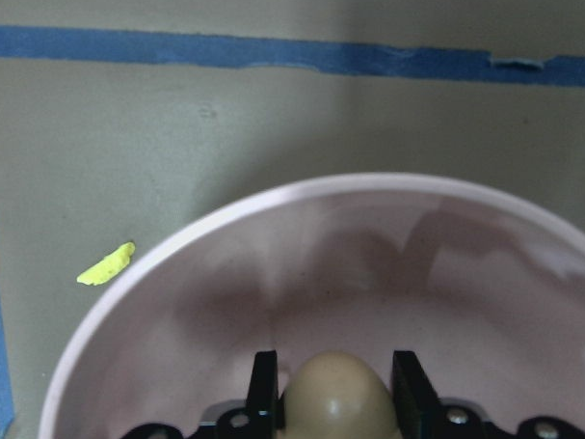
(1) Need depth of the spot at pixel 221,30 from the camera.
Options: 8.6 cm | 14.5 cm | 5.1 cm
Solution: 14.5 cm
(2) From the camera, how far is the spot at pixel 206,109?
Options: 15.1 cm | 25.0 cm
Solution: 15.1 cm
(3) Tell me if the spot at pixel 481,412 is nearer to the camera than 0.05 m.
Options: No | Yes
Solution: No
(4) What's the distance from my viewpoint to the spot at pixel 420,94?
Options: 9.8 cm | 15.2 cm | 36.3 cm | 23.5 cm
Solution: 15.2 cm
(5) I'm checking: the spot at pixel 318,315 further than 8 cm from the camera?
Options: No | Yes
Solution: Yes
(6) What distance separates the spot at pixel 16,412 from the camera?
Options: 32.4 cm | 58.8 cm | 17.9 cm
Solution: 17.9 cm
